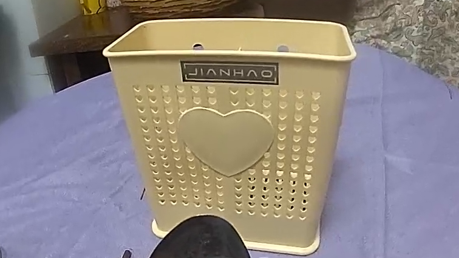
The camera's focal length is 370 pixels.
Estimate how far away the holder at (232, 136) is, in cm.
22.4
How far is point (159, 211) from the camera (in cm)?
28.2
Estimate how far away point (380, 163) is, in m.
0.340
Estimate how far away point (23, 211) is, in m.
0.331
